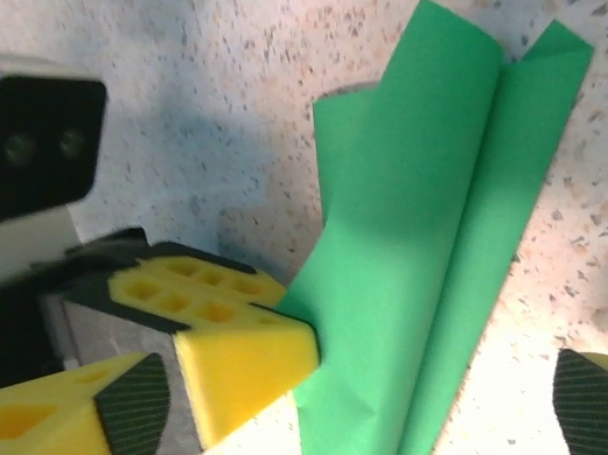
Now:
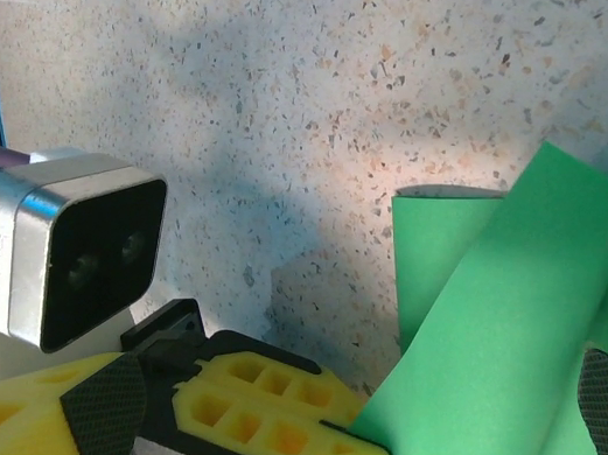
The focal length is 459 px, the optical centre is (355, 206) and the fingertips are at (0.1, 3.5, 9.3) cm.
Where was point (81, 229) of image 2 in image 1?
[17, 108]
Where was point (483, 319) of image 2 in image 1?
[383, 170]
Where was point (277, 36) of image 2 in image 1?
out of view
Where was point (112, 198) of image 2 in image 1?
[48, 87]
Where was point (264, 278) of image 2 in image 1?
[209, 204]
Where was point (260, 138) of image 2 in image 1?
[204, 65]
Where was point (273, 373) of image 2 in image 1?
[209, 272]
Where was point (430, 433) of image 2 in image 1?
[345, 294]
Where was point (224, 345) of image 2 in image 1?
[164, 251]
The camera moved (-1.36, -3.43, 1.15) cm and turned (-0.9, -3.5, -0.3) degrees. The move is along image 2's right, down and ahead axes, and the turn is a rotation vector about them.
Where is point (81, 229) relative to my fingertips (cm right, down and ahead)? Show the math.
Same point in image 1: (17, 108)
Lens distortion: small
Corrected for the turn = (17, 108) rotated by (0.9, 3.5, 0.3) degrees = (58, 103)
Shift in y = 103 - 229 = -126 px
Pixels from centre = 103 - 206 = -103 px
Depth = (focal length * move down - pixels from centre * move ahead) / shift = (459 * (-3.43) - (-103) * 1.15) / (-126) = (-1574.37 - (-118.45)) / (-126) = -1455.92 / (-126) = 11.6 cm
Right of the camera = (x - centre x) * depth / focal length = (81 - 355) * 11.6 / 459 = -6.9 cm
Down from the camera = (y - centre y) * depth / focal length = (229 - 206) * 11.6 / 459 = 0.6 cm
From the fingertips = (right, down, depth) - fingertips = (-6.9, 0.6, 11.6) - (0.1, 3.5, 9.3) = (-7.0, -2.9, 2.3) cm
Between the fingers? no
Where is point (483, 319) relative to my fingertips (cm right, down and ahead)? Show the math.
Same point in image 1: (383, 170)
Lens distortion: small
Corrected for the turn = (383, 170) rotated by (0.9, 3.5, 0.3) degrees = (412, 163)
Shift in y = 163 - 319 = -156 px
Pixels from centre = 163 - 206 = -43 px
Depth = (focal length * move down - pixels from centre * move ahead) / shift = (459 * (-3.43) - (-43) * 1.15) / (-156) = (-1574.37 - (-49.45)) / (-156) = -1524.92 / (-156) = 9.8 cm
Right of the camera = (x - centre x) * depth / focal length = (483 - 355) * 9.8 / 459 = 2.7 cm
Down from the camera = (y - centre y) * depth / focal length = (319 - 206) * 9.8 / 459 = 2.4 cm
From the fingertips = (right, down, depth) - fingertips = (2.7, 2.4, 9.8) - (0.1, 3.5, 9.3) = (2.6, -1.1, 0.5) cm
Between the fingers? maybe
